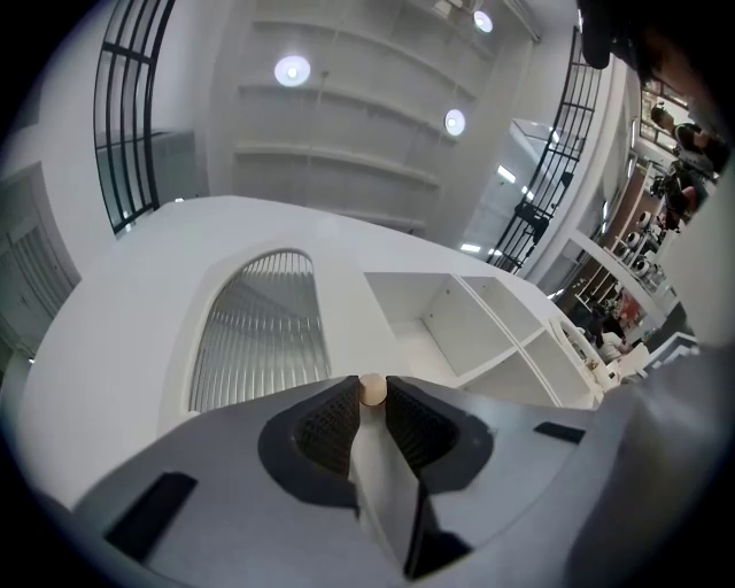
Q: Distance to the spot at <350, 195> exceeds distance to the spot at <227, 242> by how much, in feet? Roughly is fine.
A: From the camera, the spot at <350, 195> is more distant than the spot at <227, 242> by 11 feet.
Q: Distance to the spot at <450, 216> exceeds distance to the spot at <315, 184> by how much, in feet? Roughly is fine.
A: From the camera, the spot at <450, 216> is more distant than the spot at <315, 184> by 4 feet.
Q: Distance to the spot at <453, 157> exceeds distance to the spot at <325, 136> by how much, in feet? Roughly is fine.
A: From the camera, the spot at <453, 157> is more distant than the spot at <325, 136> by 2 feet.
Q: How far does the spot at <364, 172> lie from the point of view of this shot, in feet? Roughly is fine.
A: The camera depth at the spot at <364, 172> is 12 feet.
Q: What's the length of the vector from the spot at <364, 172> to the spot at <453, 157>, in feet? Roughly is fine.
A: The straight-line distance between the spot at <364, 172> and the spot at <453, 157> is 8 feet.
